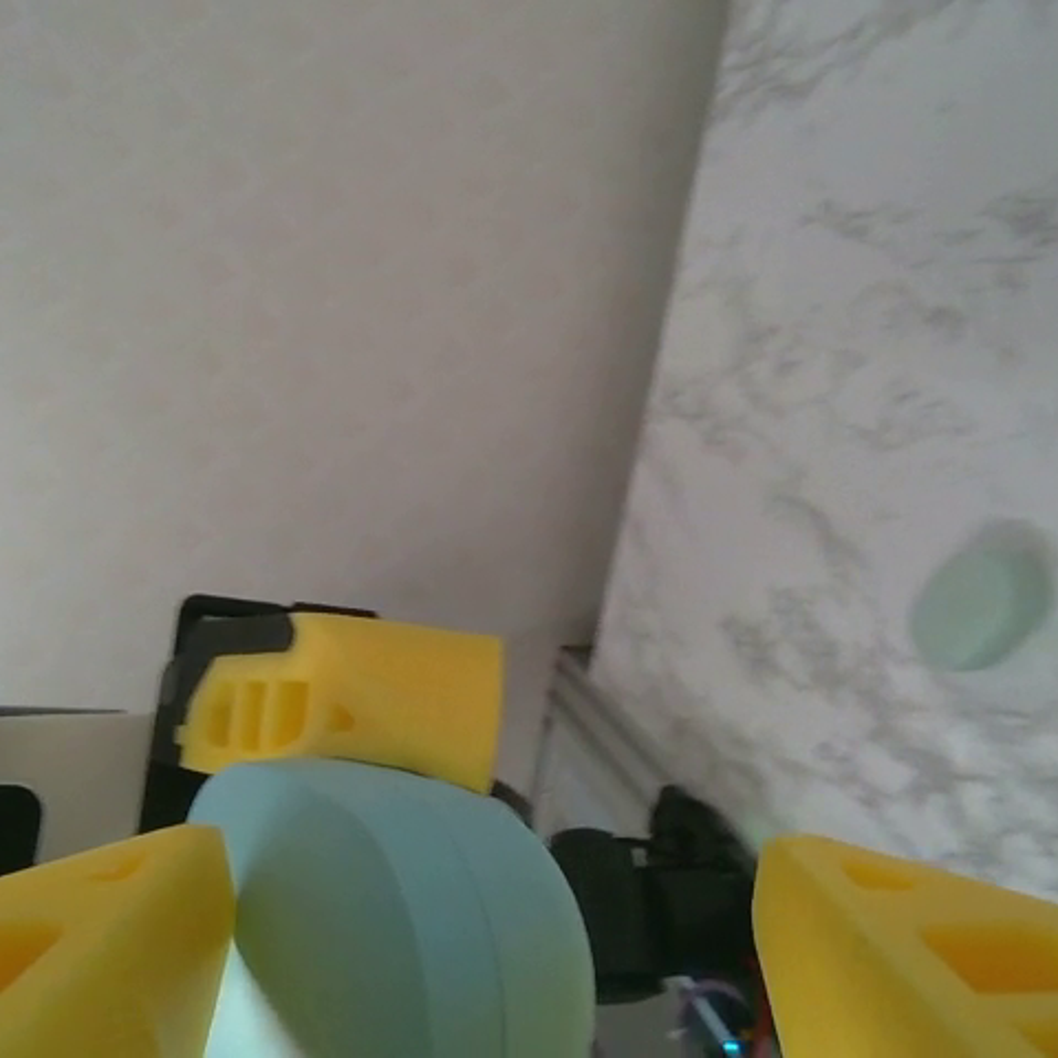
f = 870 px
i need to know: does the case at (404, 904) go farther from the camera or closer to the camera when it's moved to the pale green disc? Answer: farther
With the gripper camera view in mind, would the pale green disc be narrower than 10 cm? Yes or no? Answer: yes
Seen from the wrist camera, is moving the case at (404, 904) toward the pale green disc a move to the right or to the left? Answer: right
